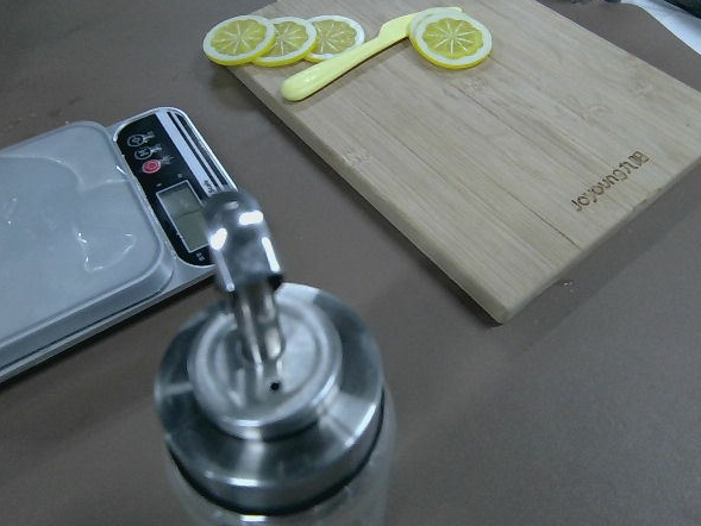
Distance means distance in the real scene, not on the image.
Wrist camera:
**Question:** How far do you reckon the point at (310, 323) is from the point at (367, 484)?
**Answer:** about 4.0 centimetres

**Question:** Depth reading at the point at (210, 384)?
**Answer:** about 12.1 centimetres

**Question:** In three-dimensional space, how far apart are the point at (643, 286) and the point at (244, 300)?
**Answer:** about 28.2 centimetres

